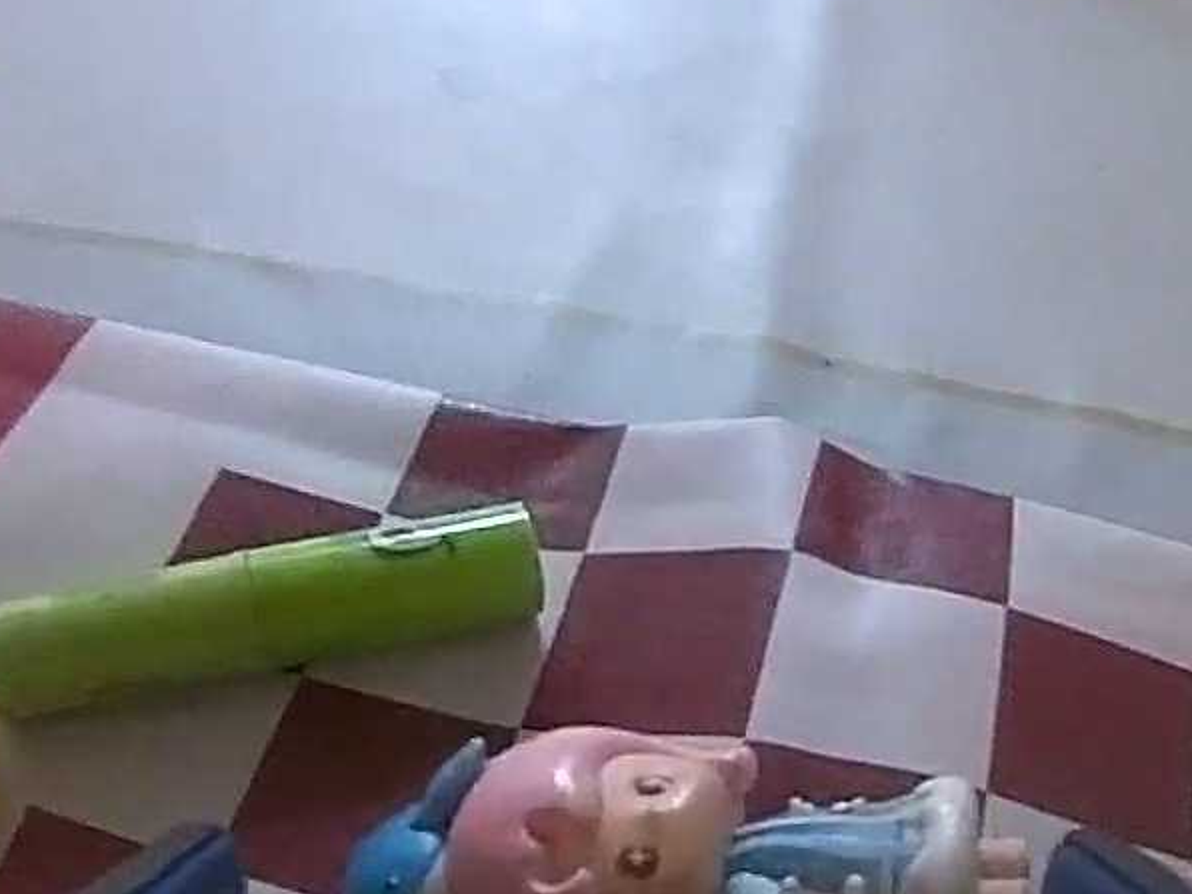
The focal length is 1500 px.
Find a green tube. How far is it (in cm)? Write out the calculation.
Location: (265, 629)
Edges: (246, 549), (270, 675)
Apparent size = √((270 − 246)² + (675 − 549)²) = 128 px
Real size ≈ 1.8 cm
Depth = focal length × real size ÷ apparent size = 1500 × 1.8 ÷ 128 = 21.1 cm
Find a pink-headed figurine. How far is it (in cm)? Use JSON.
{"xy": [661, 877], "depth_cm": 15.0}
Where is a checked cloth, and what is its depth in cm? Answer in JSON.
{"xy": [1185, 715], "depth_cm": 20.5}
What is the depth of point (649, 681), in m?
0.201
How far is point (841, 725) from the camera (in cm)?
19.2
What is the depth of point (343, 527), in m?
0.225
